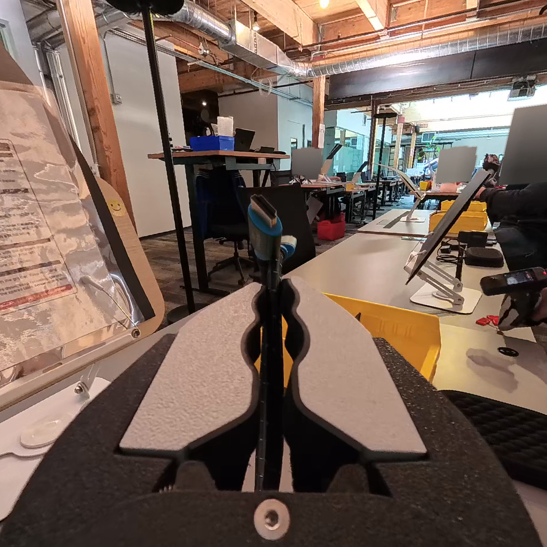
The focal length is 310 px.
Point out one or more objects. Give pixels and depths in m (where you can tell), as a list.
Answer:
- black HDMI cable [269,374]
- yellow bin [400,330]: 0.559 m
- desk [366,267]: 1.282 m

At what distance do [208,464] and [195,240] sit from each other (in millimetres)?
2836

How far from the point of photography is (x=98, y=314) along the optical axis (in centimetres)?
38.6

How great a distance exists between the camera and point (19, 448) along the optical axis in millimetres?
379

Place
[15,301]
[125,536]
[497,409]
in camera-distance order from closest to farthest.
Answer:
[125,536] < [15,301] < [497,409]

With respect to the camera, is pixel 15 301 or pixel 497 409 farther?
pixel 497 409

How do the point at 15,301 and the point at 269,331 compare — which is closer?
the point at 269,331

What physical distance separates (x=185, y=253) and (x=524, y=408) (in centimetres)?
202.8

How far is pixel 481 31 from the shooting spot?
4.78 meters

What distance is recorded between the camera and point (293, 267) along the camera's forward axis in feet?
5.59

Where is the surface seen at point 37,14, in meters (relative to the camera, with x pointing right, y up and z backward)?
(-2.470, 2.659, -3.555)

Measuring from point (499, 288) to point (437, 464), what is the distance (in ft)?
2.43

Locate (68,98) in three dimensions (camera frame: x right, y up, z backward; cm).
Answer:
(-255.6, 212.7, -411.2)

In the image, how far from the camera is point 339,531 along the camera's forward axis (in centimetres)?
4.4

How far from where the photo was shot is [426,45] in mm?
5088

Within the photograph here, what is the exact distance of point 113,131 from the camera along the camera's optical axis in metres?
2.82

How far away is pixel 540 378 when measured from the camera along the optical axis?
514mm

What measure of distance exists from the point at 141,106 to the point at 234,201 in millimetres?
3123
